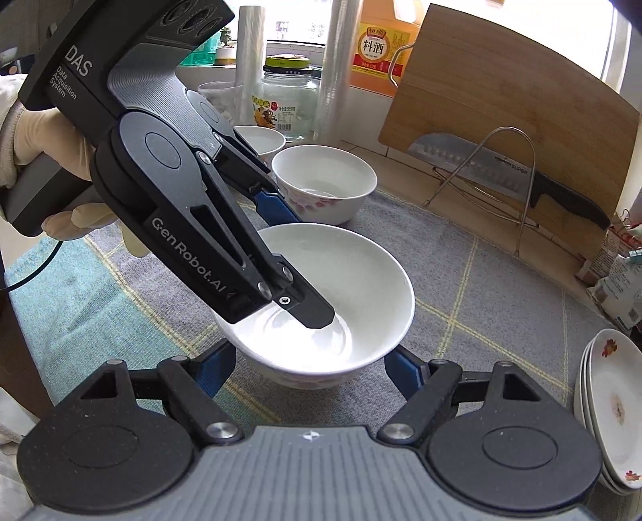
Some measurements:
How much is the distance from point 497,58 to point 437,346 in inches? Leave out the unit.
15.0
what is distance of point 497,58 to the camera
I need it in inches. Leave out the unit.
10.2
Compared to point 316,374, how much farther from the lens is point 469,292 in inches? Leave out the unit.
6.6
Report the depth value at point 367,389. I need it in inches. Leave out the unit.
7.7
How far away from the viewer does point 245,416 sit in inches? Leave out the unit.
6.9
